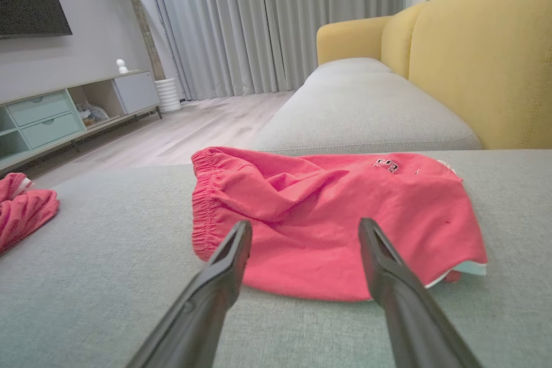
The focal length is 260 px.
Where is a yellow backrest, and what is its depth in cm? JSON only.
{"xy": [528, 59], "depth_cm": 46.3}
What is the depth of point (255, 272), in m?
0.209
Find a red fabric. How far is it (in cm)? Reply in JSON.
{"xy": [304, 197], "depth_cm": 22.9}
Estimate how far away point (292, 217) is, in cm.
23.2
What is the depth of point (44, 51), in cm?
200.7
